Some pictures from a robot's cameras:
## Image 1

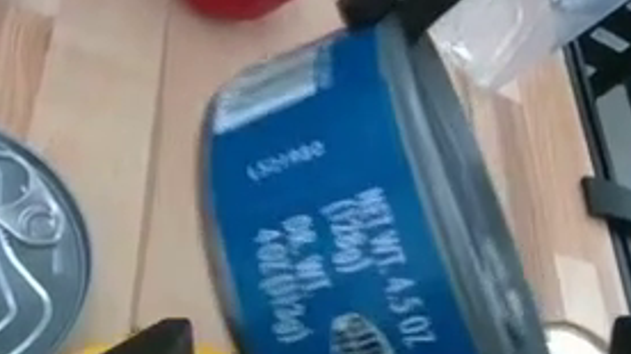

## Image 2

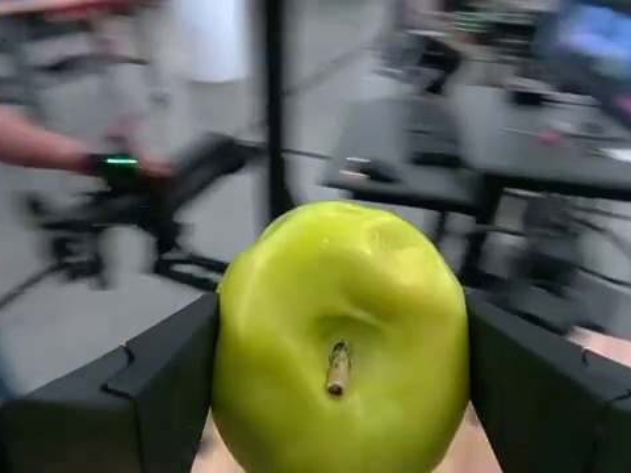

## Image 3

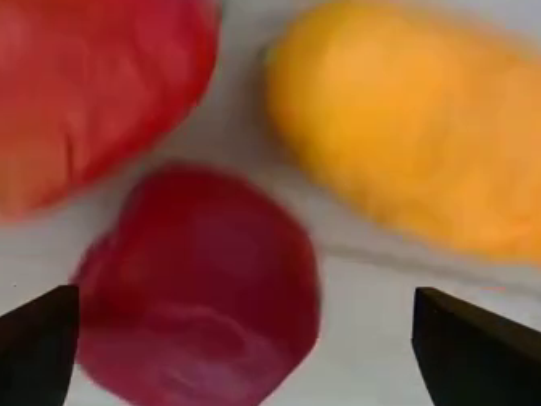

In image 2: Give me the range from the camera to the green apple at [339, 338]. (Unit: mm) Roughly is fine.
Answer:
Estimated at 92 millimetres.
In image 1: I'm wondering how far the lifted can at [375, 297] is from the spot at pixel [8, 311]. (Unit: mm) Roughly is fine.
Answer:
Roughly 145 millimetres.
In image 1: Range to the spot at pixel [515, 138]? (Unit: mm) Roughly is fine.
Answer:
Depth: 425 millimetres.
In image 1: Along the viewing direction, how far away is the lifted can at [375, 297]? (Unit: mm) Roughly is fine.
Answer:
The camera is 87 millimetres from the lifted can at [375, 297].
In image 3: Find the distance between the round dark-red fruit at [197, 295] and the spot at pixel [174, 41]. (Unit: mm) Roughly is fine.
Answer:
I'd say 54 millimetres.
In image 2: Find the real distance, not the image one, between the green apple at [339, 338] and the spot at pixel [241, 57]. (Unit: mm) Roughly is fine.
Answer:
Roughly 3710 millimetres.
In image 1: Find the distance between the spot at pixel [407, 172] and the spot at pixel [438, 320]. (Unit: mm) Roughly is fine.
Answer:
About 18 millimetres, straight-line.
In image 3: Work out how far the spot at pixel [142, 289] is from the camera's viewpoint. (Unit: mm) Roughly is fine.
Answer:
Roughly 108 millimetres from the viewpoint.
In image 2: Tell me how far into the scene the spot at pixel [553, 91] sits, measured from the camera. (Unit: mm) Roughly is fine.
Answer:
Approximately 1236 millimetres.
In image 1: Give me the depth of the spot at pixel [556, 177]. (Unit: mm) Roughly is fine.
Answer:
The depth is 430 millimetres.
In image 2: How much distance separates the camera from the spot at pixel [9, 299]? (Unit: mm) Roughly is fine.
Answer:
It's 1876 millimetres away.
